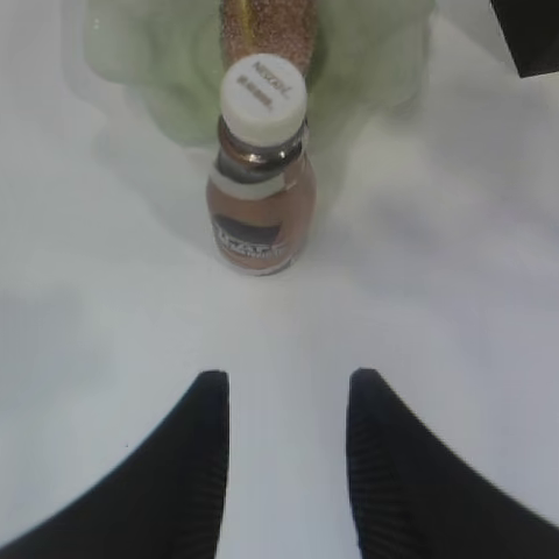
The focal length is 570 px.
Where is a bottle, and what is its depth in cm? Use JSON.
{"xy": [262, 181], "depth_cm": 25.0}
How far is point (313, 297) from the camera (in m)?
0.360
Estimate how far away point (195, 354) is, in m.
0.347
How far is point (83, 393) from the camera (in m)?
0.339
